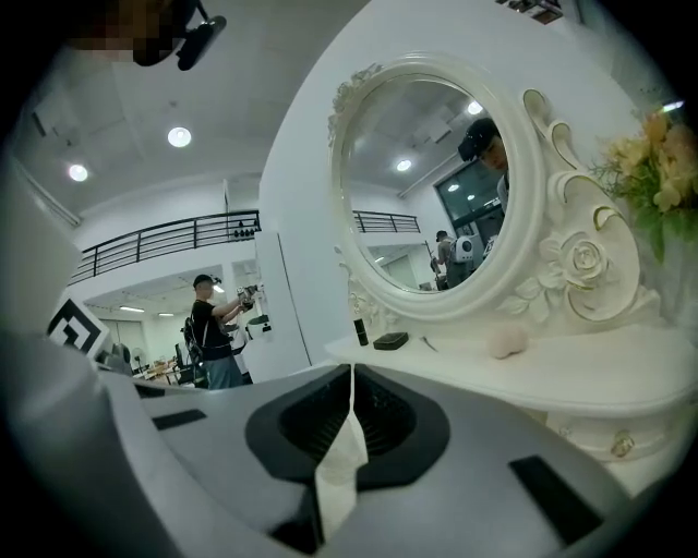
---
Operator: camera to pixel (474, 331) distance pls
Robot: about 22.9 centimeters
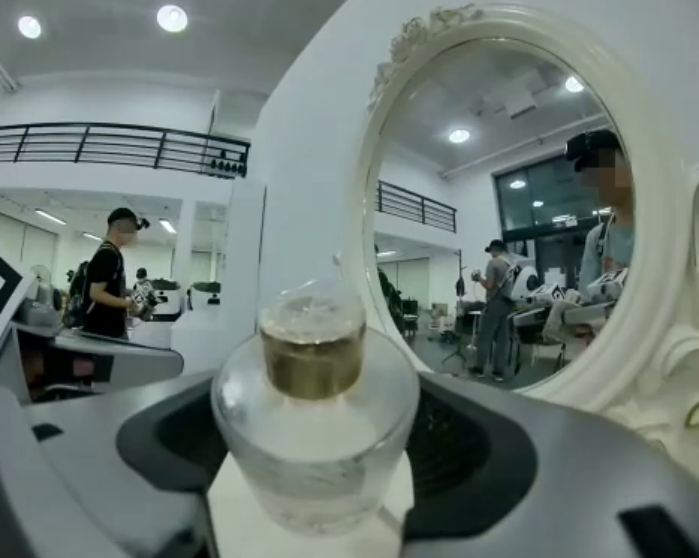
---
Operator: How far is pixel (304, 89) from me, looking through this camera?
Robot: about 98.0 centimeters
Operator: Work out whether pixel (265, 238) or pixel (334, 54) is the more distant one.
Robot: pixel (265, 238)
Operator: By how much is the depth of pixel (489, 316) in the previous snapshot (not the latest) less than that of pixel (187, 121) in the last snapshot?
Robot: 279.7 centimeters
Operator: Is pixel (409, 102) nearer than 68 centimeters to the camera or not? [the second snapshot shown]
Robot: yes
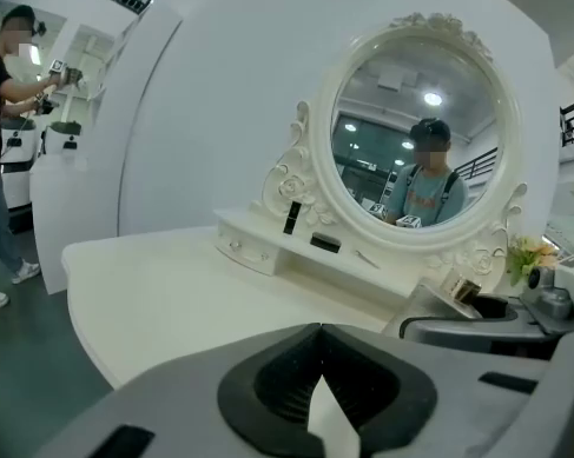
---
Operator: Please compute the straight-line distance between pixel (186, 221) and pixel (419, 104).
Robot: about 86.1 centimeters
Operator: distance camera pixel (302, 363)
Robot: about 7.8 centimeters
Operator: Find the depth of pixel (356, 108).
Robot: about 38.5 centimeters
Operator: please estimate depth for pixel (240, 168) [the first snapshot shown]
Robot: about 350.9 centimeters
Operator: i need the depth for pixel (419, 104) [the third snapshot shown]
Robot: about 32.0 centimeters
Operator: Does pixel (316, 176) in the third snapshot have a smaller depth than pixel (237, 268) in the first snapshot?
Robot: yes
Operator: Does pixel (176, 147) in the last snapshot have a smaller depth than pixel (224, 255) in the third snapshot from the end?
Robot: yes
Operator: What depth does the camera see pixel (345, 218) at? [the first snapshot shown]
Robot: about 51.8 centimeters
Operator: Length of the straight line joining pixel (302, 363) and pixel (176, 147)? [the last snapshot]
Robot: about 87.9 centimeters
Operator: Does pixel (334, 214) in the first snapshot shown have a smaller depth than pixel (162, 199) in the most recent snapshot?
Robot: yes
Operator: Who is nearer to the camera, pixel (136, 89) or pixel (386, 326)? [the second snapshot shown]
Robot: pixel (386, 326)
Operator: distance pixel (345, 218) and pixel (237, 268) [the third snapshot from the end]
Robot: about 364.3 centimeters
